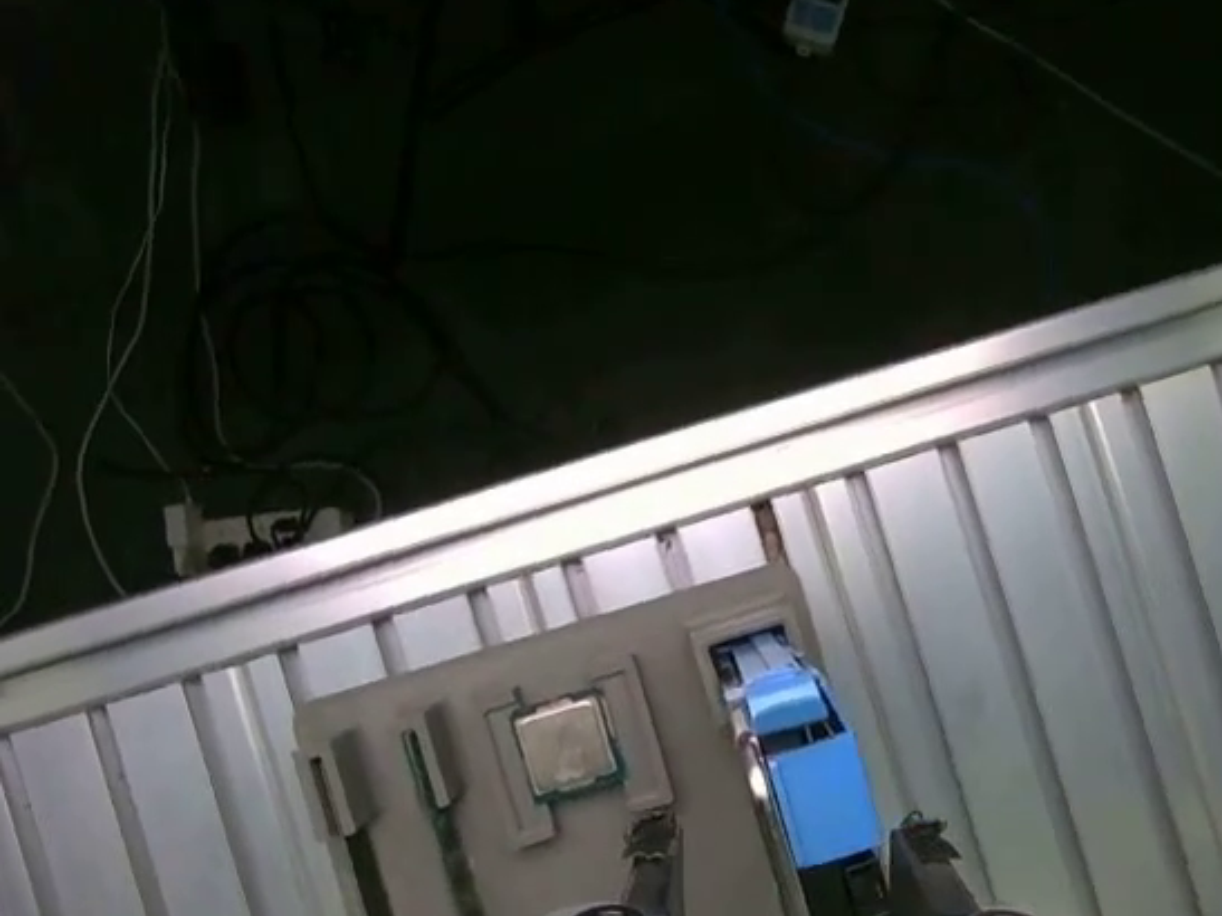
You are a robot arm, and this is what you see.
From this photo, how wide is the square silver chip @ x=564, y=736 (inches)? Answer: 1.3
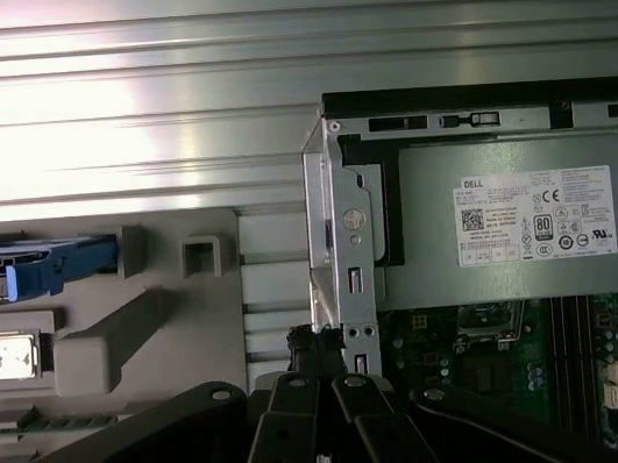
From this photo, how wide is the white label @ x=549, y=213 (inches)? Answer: 1.6
